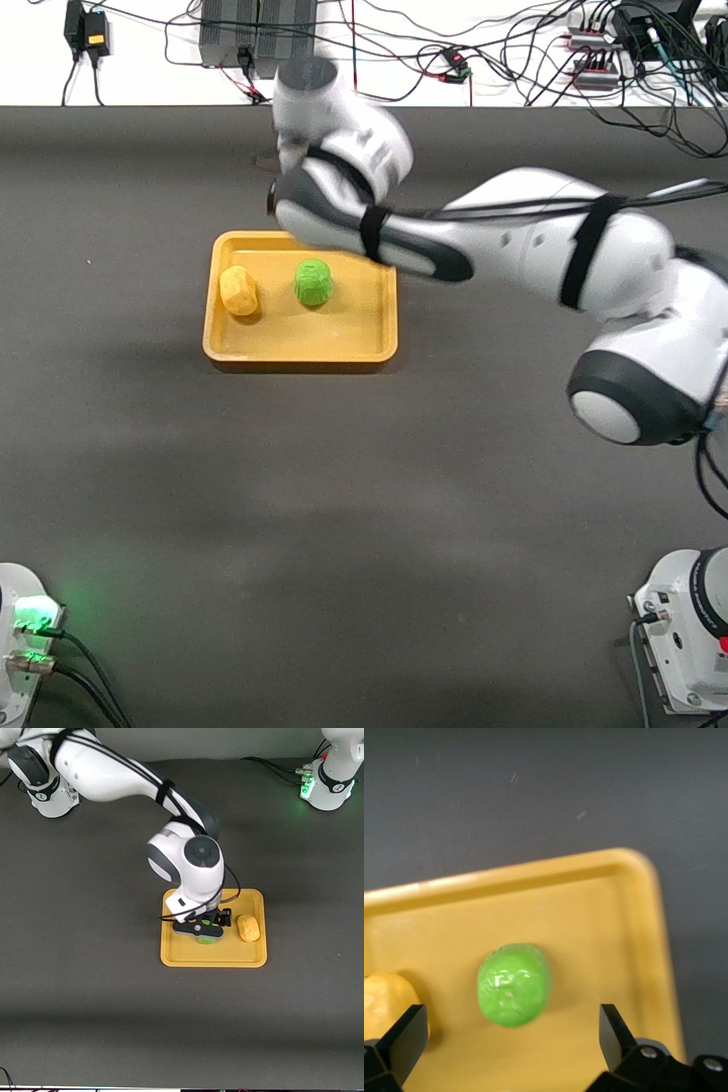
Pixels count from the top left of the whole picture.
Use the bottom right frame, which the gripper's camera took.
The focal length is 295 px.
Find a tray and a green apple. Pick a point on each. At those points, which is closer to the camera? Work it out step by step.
Tray: pixel (601, 932), depth ≈ 30.5 cm
Green apple: pixel (513, 984), depth ≈ 23.4 cm
Depths: 23.4 < 30.5
Closer to the camera: green apple
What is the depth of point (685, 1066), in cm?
10.4
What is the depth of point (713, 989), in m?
0.30
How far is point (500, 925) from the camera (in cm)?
31.0
